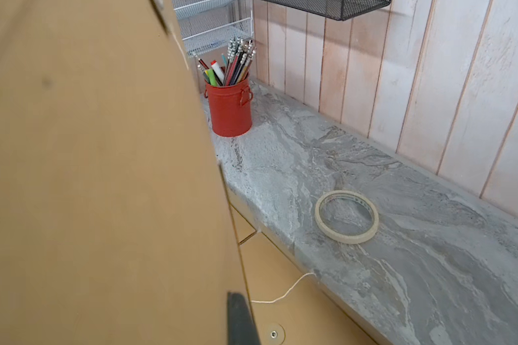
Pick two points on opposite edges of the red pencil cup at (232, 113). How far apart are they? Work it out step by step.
Real span ≈ 10.7 cm
Edges: (227, 86), (236, 135)
Apparent span = √((236 − 227)² + (135 − 86)²) = 50 px
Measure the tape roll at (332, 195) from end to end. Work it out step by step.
Real span ≈ 9.4 cm
Edges: (315, 217), (378, 217)
Apparent span = 378 − 315 = 63 px
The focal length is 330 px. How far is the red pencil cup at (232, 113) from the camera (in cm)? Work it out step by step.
Distance from the camera = focal length × real span / apparent span = 330 × 10.7 / 50 = 70.6 cm
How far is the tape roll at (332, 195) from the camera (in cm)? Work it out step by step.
Distance from the camera = focal length × real span / apparent span = 330 × 9.4 / 63 = 49.2 cm
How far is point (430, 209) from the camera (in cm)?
50.0
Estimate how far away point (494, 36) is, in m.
0.464
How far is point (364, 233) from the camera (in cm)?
47.3
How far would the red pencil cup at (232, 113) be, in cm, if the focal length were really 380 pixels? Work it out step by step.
Distance from the camera = focal length × real span / apparent span = 380 × 10.7 / 50 = 81.3 cm
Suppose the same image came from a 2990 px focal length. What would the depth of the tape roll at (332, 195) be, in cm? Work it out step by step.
Distance from the camera = focal length × real span / apparent span = 2990 × 9.4 / 63 = 446.1 cm
